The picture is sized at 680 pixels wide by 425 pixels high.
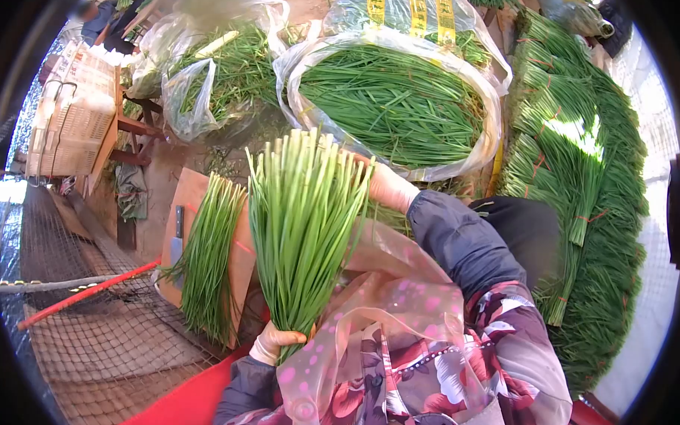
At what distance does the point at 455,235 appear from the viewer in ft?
0.97

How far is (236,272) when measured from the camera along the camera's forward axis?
0.54 m

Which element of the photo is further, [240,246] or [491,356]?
[240,246]

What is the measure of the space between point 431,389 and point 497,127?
0.62 m

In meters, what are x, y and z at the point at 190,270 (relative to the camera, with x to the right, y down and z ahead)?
(-0.418, 0.163, 0.528)

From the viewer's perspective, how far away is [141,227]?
993mm

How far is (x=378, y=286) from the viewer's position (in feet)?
1.24

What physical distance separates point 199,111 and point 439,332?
2.317 feet

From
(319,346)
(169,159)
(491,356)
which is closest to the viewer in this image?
(491,356)

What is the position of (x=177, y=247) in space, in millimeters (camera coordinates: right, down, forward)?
(-509, 110, 583)

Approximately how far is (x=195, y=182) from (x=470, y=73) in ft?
2.75

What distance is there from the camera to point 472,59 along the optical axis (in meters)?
0.54

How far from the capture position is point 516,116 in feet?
1.86

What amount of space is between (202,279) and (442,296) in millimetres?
576

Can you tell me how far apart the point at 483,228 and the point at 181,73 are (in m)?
0.87

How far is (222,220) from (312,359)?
430 millimetres

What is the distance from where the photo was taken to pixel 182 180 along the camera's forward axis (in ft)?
1.92

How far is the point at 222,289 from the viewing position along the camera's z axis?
535 mm

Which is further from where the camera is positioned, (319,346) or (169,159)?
(169,159)

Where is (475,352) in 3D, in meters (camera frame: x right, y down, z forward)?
(0.133, 0.137, 0.165)

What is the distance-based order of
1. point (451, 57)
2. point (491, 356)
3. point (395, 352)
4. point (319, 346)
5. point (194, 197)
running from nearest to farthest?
1. point (491, 356)
2. point (395, 352)
3. point (319, 346)
4. point (451, 57)
5. point (194, 197)

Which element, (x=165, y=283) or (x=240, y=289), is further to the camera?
(x=165, y=283)

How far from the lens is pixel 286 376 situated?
0.21 metres
